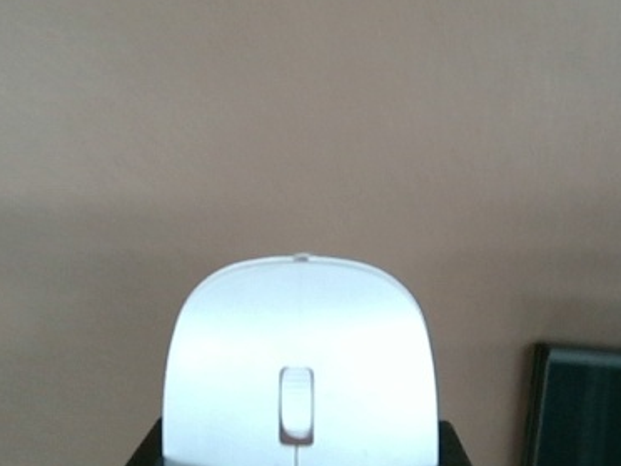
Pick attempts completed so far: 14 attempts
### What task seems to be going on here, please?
The gripper seems to be picking up or holding a computer mouse above a brown surface.

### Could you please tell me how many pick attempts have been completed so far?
14 attempts

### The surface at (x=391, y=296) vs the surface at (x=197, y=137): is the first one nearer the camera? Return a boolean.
true

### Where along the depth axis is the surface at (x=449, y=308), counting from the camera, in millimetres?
Roughly 267 mm from the viewpoint.

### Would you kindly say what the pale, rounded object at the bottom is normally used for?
It is normally used to move a pointer and click on things on a computer screen.

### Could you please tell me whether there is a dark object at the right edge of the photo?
Yes, there is.

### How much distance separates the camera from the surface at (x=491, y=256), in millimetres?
The surface at (x=491, y=256) sits about 263 mm away.

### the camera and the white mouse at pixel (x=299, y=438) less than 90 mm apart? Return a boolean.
false

